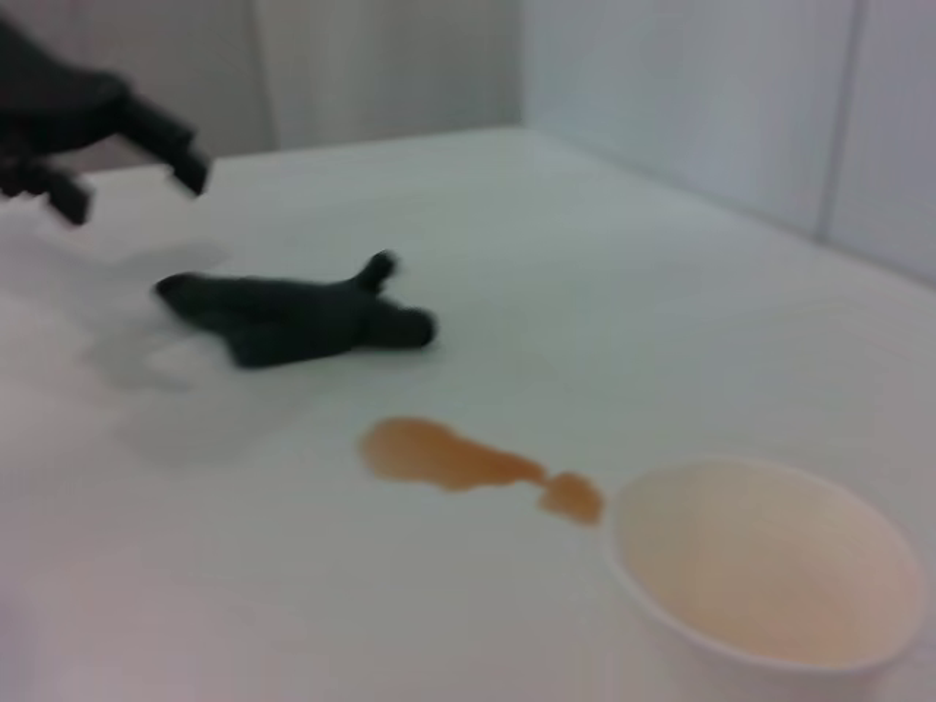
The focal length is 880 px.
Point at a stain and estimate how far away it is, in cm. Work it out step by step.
Location: (404, 449)
Edges: (363, 440), (600, 493)
Span in pixels = sqrt((600 - 363)^2 + (493 - 440)^2) = 243 px
Physical span ≈ 11.0 cm
Distance = focal length * physical span / span in pixels = 880 * 11.0 / 243 = 39.8 cm
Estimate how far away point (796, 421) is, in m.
0.449
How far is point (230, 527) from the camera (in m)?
0.349
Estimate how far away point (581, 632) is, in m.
0.314
